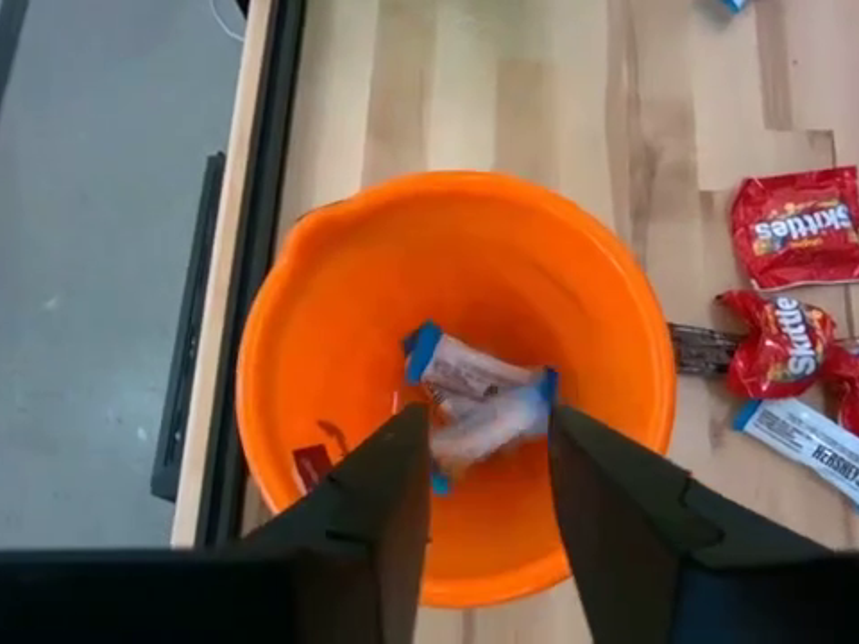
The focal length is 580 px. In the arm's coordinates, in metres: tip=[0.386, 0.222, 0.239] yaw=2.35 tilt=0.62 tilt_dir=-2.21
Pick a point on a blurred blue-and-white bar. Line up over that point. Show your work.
Blurred blue-and-white bar: pixel (491, 424)
Going straight down, the gripper lands at: (501, 465)
Error right in the image ≈ -0.004 m
Error up in the image ≈ 0.020 m
Image right, in the arm's axes = (cos(yaw), sin(yaw)) = (cos(2.35), sin(2.35)) = (-0.703, 0.711)
Image up, in the arm's axes = (-sin(yaw), cos(yaw)) = (-0.711, -0.703)
Move = error right × image right + error up × image up = -0.004 × (-0.703, 0.711) + 0.020 × (-0.711, -0.703) = (-0.011, -0.017) m
Target = tip + move = (0.386, 0.222) + (-0.011, -0.017) = (0.375, 0.205) m
Length of the move = √((-0.011)² + (-0.017)²) = 0.02025 m
Lined up to begin with (within 0.02 m)? 0.02025 ≥ 0.02, so no
